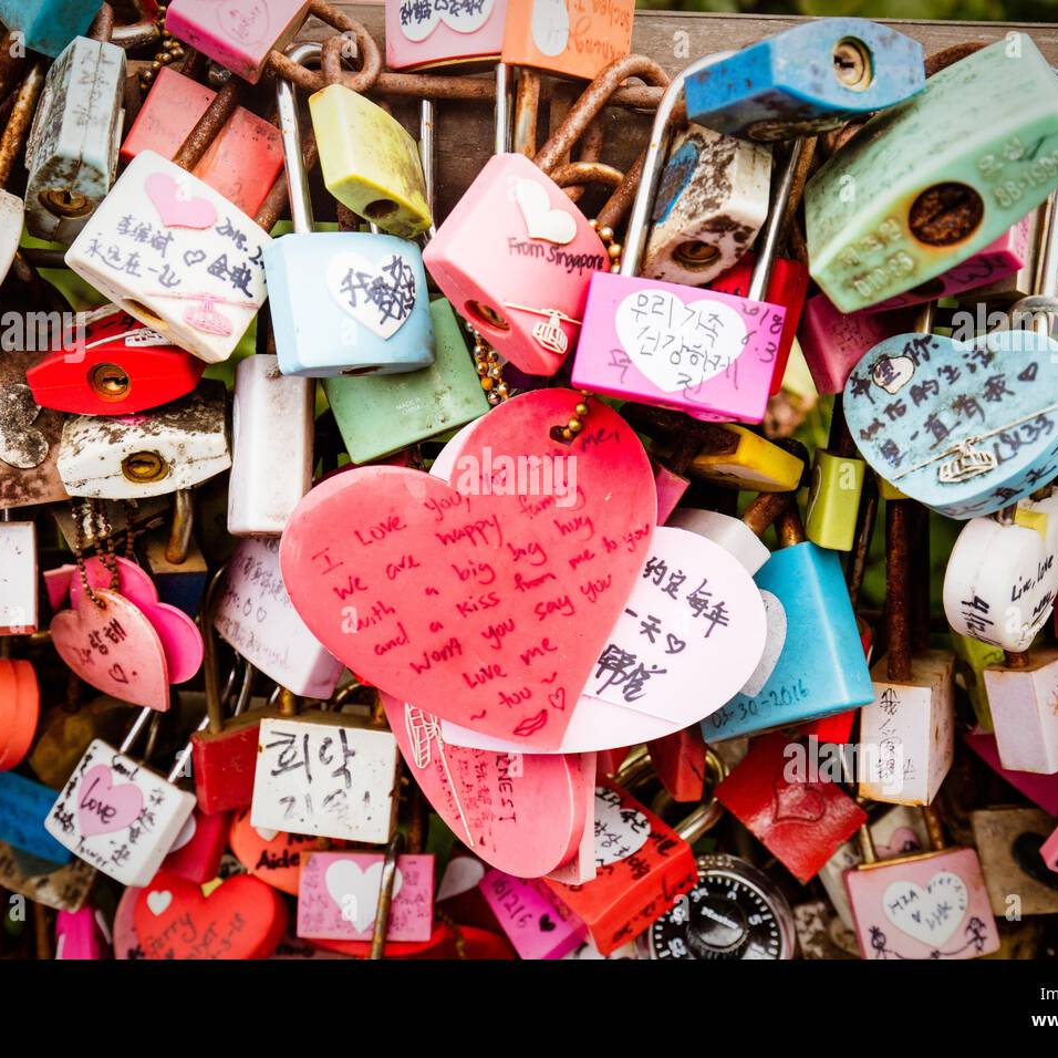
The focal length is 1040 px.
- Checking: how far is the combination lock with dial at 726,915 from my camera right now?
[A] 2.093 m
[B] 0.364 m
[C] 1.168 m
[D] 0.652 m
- B
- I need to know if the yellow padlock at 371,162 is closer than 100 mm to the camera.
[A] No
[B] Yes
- A
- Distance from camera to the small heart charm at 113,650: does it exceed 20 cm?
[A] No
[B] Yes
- B
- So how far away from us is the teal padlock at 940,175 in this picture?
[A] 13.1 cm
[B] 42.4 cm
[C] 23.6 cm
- C
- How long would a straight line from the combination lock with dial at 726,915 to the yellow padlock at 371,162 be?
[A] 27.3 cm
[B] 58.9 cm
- A
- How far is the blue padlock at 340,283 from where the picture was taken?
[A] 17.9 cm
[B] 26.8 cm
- B
